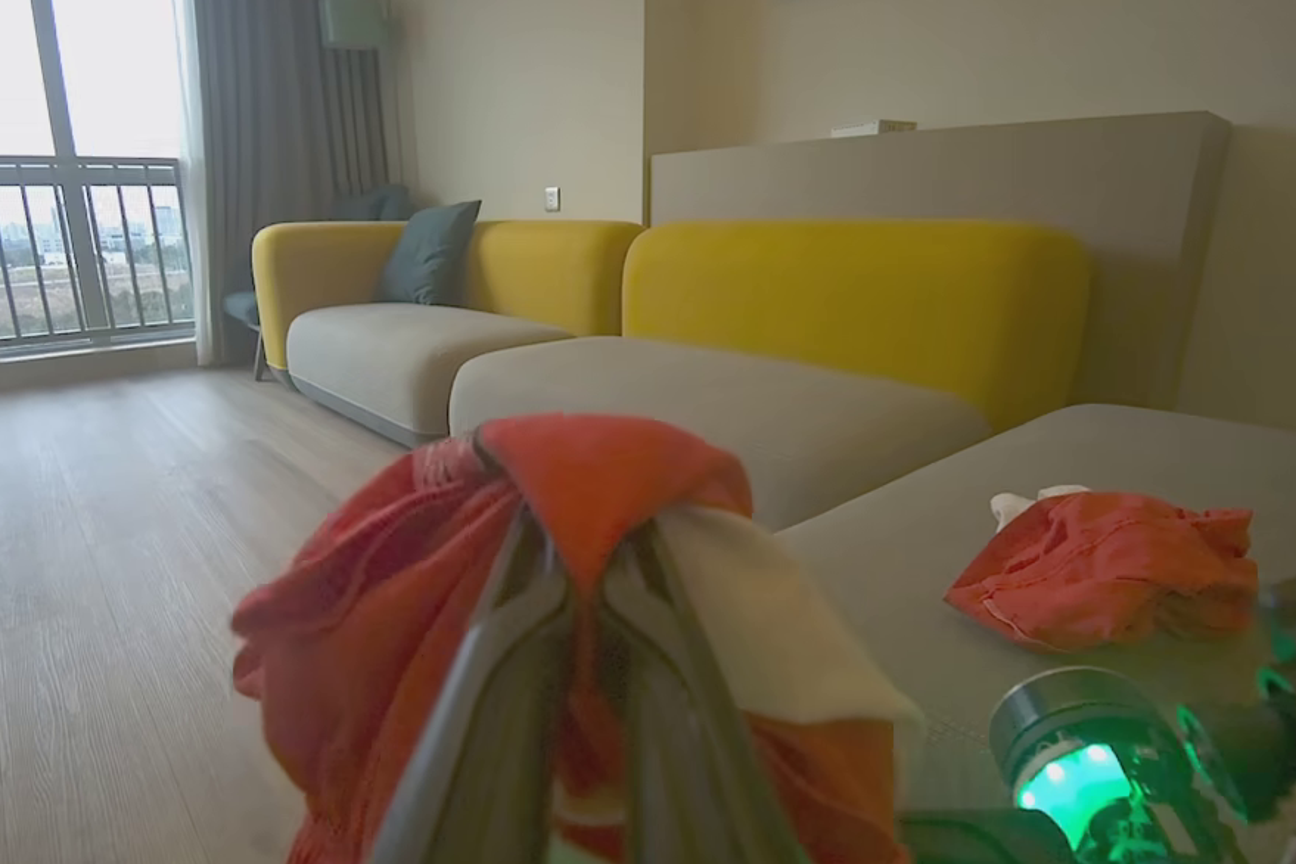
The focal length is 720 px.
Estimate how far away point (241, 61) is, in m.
3.23
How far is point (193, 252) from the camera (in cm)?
329.1
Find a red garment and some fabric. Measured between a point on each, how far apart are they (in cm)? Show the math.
Red garment: pixel (1112, 565), depth ≈ 50.5 cm
Fabric: pixel (928, 302), depth ≈ 142.8 cm
Offset across the image ≈ 43.0 cm
Depth offset = 142.8 - 50.5 = 92.3 cm
Distance = √(offset across the image² + depth offset²) = √(43.0² + 92.3²) = 101.8 cm
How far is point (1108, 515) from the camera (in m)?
0.54
